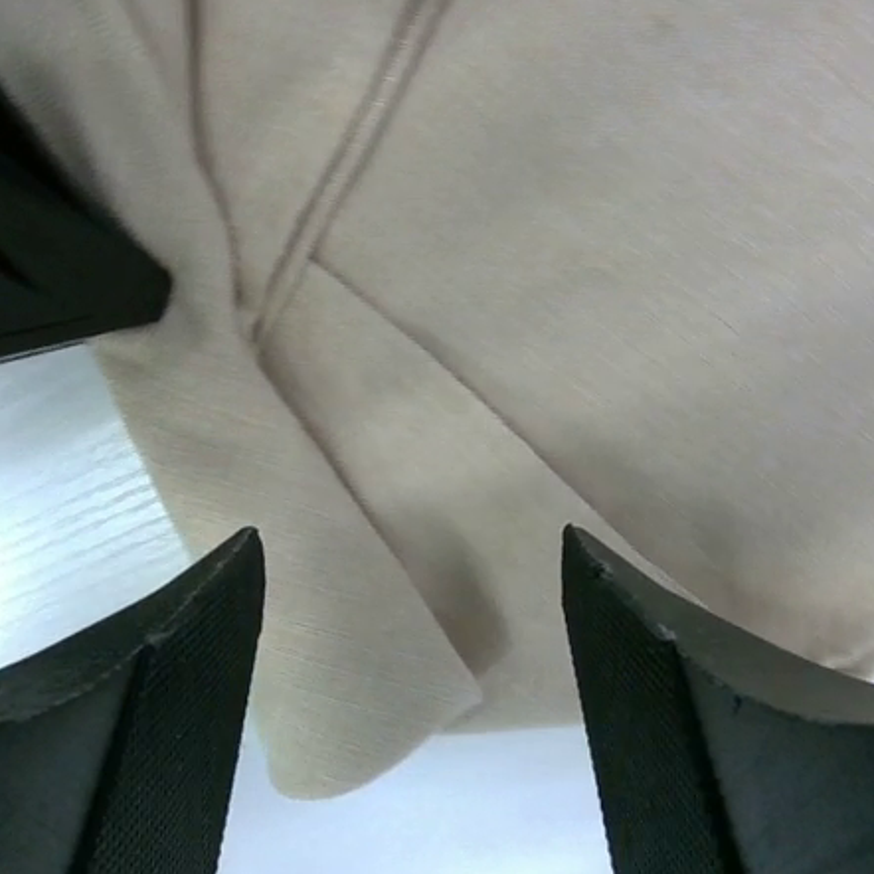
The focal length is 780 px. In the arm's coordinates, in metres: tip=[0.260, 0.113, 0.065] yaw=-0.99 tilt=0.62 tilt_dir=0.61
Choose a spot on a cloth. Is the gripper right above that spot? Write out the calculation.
Cloth: pixel (667, 260)
Spot straight below the gripper: (415, 467)
Error right in the picture ≈ 0.063 m
Error up in the picture ≈ 0.053 m
Picture right, in the arm's axes = (cos(yaw), sin(yaw)) = (cos(-0.99), sin(-0.99)) = (0.549, -0.836)
Picture up, in the arm's axes = (-sin(yaw), cos(yaw)) = (0.836, 0.549)
Move = error right · picture right + error up · picture up = 0.063 · (0.549, -0.836) + 0.053 · (0.836, 0.549) = (0.079, -0.024) m
Target = tip + move = (0.260, 0.113) + (0.079, -0.024) = (0.339, 0.089) m
Length of the move = √(0.079² + (-0.024)²) = 0.083 m
Lined up (within 0.02 m)? 0.083 ≥ 0.02, so no
